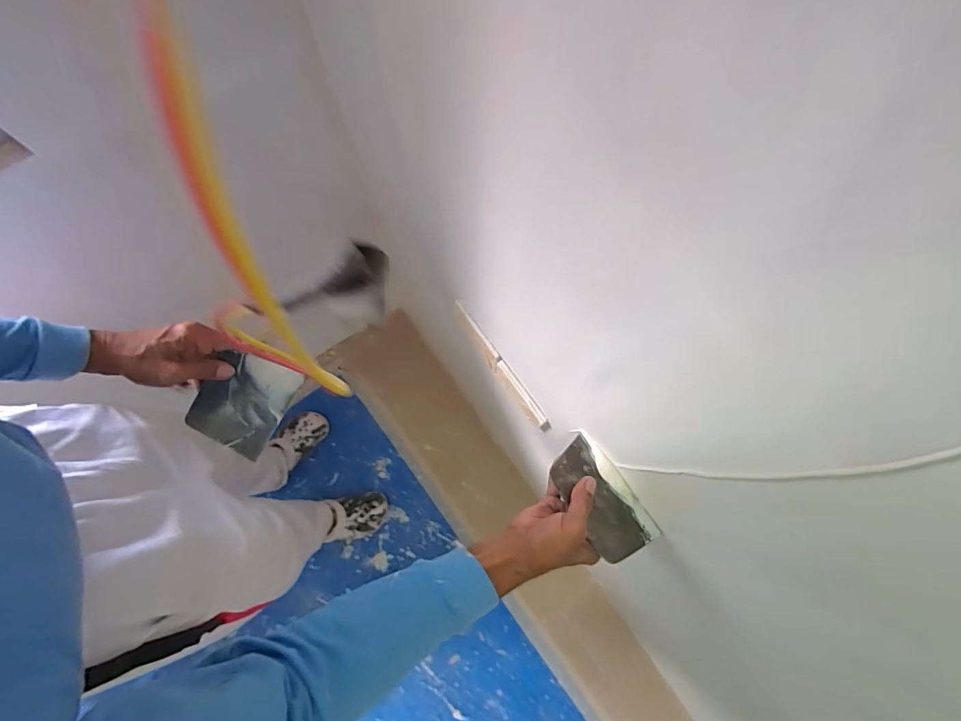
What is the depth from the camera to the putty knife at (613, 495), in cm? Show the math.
Edge pixels: (564, 449), (636, 552)
Real size parallel to the image plane: about 14.3 cm
Apparent size = sqrt((636 - 564)^2 + (552 - 449)^2) = 126 px
Focal length: about 430 px
Distance from the camera = focal length * real size / apparent size = 430 * 14.3 / 126 = 48.8 cm
